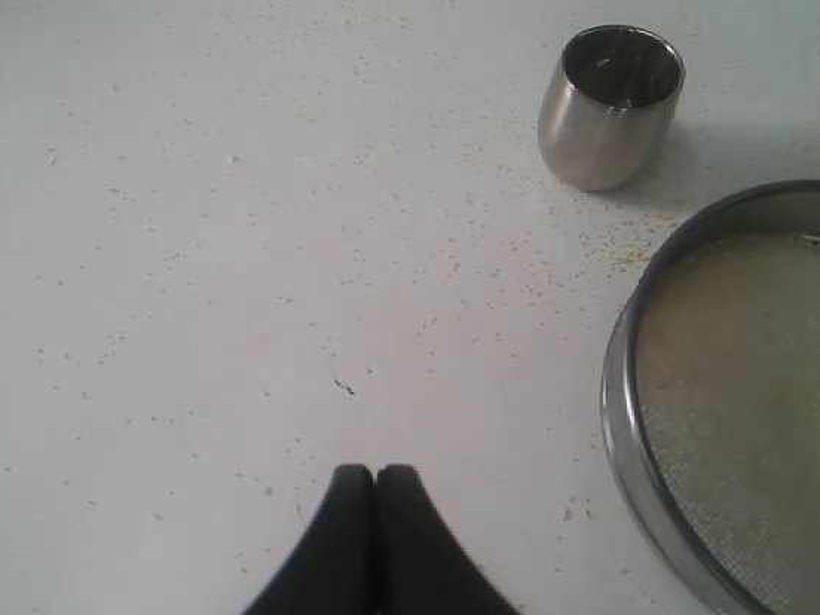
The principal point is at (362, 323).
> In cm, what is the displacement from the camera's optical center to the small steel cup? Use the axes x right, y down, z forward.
(15.9, -14.0, 44.6)
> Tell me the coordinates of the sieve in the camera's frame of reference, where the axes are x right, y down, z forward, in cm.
(18.5, 3.7, 38.3)
